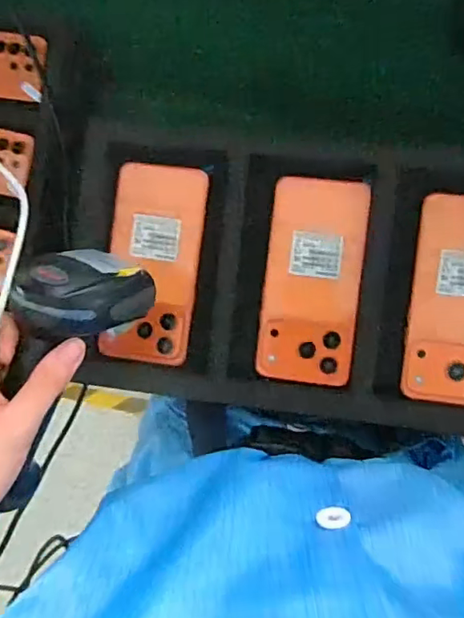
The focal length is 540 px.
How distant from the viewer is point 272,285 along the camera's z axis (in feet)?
1.449

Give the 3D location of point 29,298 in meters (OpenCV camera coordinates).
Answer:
(-0.116, -0.006, 0.309)

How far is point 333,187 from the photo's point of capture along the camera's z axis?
1.415 feet

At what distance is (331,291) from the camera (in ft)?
1.423

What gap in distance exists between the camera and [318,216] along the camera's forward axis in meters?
0.434

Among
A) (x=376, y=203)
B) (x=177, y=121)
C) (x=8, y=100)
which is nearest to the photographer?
(x=376, y=203)

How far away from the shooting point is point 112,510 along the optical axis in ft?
1.116

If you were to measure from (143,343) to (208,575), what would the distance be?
20.9cm

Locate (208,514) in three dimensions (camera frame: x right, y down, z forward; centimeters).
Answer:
(-1.4, 12.6, 33.5)

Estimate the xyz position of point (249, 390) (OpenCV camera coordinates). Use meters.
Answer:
(0.015, 0.067, 0.448)

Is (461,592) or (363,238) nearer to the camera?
(461,592)

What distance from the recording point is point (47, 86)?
0.653m

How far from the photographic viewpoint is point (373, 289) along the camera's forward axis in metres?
0.432

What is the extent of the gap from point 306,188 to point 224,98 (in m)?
0.369

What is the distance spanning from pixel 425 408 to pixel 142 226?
0.271 m

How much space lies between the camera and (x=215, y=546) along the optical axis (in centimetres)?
30.6

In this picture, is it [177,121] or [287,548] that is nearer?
[287,548]

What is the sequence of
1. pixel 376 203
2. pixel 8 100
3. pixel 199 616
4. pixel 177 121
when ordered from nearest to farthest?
pixel 199 616 < pixel 376 203 < pixel 8 100 < pixel 177 121

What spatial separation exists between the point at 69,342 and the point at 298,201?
21.7 cm

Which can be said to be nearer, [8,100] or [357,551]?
[357,551]

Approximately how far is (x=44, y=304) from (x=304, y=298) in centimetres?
20.9

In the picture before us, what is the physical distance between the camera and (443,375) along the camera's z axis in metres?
0.429

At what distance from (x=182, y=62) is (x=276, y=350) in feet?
1.490
